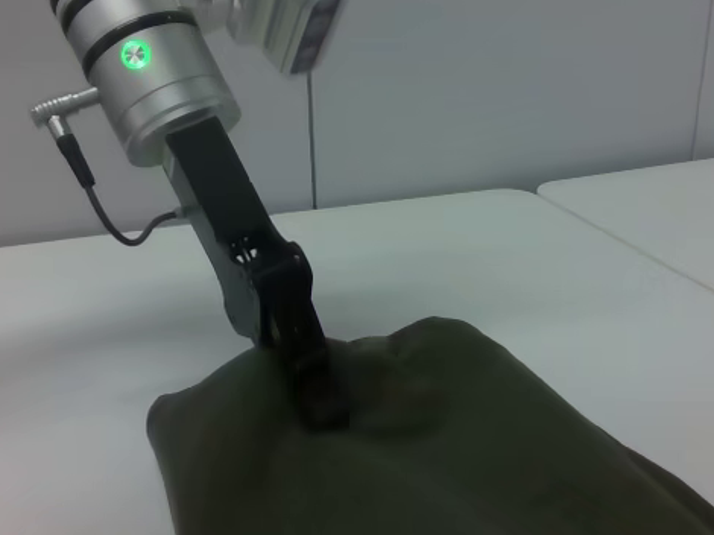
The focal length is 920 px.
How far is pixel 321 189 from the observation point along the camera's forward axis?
81.0 cm

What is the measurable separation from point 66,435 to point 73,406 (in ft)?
0.093

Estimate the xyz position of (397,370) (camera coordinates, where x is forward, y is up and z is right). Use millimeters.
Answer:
(501, -56, 22)

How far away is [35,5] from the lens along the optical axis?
683 mm

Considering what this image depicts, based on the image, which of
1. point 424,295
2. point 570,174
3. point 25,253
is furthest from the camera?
point 570,174

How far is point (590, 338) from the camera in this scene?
21.98 inches

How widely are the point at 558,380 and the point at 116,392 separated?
0.245 meters

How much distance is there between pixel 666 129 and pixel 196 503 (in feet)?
2.156

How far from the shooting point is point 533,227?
743 mm

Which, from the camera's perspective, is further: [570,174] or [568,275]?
[570,174]

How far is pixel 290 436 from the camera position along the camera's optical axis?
0.443 metres

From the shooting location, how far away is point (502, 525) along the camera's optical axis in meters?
0.378

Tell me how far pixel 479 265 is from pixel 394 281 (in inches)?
2.67

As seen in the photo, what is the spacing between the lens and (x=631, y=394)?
495mm

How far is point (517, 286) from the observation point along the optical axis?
0.633m

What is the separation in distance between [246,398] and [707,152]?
63.6cm

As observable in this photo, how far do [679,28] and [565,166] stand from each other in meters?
0.161

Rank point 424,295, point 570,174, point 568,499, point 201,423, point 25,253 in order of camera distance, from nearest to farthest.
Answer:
point 568,499
point 201,423
point 424,295
point 25,253
point 570,174

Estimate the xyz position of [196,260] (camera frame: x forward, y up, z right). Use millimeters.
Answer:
(695, 5, -121)

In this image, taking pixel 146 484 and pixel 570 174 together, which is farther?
pixel 570 174

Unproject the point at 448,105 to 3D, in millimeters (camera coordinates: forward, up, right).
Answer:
(815, 144, 82)

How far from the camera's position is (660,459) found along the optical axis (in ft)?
1.439

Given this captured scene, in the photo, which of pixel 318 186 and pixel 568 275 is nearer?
pixel 568 275
